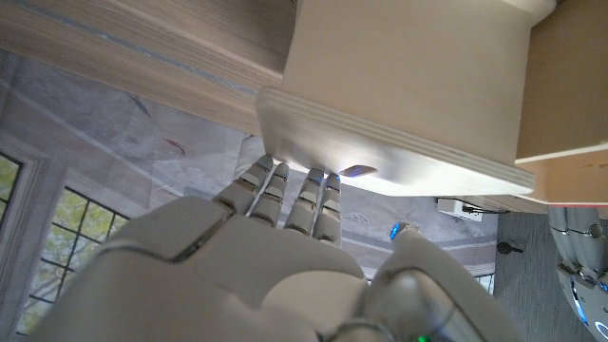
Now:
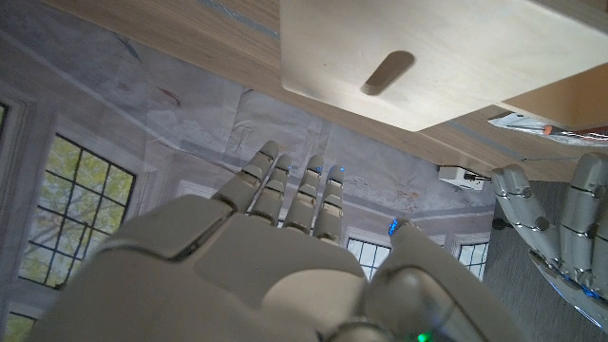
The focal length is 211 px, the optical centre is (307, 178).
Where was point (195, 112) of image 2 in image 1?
[198, 160]
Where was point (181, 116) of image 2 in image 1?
[186, 164]
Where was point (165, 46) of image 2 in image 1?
[173, 102]
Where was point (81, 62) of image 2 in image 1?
[94, 119]
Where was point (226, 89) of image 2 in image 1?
[229, 137]
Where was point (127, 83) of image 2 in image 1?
[136, 136]
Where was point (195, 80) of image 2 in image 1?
[199, 130]
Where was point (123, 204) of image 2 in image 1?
hidden
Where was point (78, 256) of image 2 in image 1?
hidden
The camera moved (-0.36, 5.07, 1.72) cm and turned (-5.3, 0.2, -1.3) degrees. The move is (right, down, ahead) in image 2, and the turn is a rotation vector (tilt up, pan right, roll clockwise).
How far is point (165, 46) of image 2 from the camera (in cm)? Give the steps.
Same point in image 1: (173, 102)
Lens distortion: small, but non-square pixels can throw off triangulation
Depth ≈ 46.1 cm
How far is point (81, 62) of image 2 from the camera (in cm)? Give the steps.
Same point in image 1: (94, 119)
Lens distortion: small, but non-square pixels can throw off triangulation
Depth ≈ 45.5 cm
